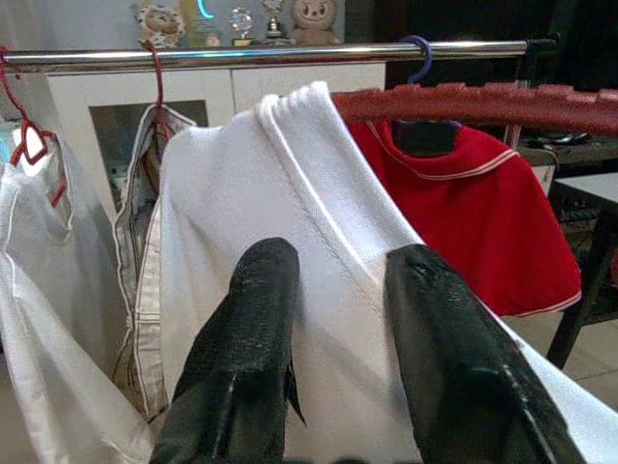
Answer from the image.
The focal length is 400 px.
- How far is point (235, 143) from me, looking through this camera? A rough figure will do. Tell me briefly.
- 11 centimeters.
- Work out how far point (380, 449) is from the camera's viewpoint. A rough figure will do. Tell me briefly.
- Around 10 centimeters.
- Seen from the camera, which is farther off, point (15, 288) or point (42, 29)? Answer in a sentence.
- Point (42, 29) is the farther one.
- How far into the scene is point (302, 101), counting from the camera? A rough figure will do. Tell me briefly.
- Roughly 10 centimeters.
